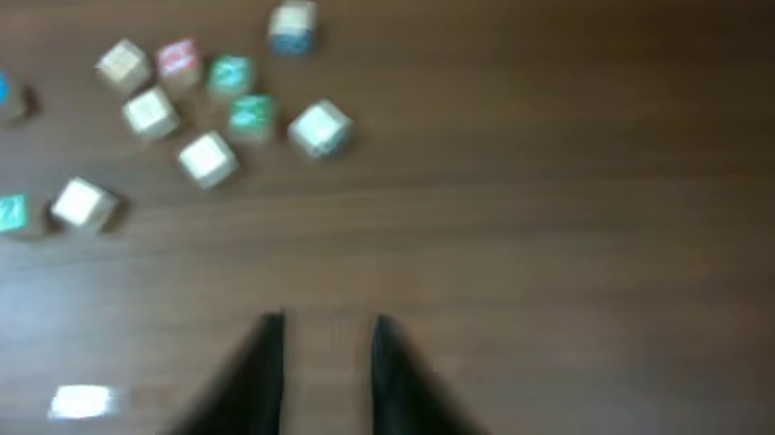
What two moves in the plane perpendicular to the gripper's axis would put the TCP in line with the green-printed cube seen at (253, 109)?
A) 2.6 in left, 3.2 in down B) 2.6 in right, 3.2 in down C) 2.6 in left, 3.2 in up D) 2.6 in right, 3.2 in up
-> A) 2.6 in left, 3.2 in down
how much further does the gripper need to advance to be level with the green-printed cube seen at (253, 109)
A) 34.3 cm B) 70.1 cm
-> A) 34.3 cm
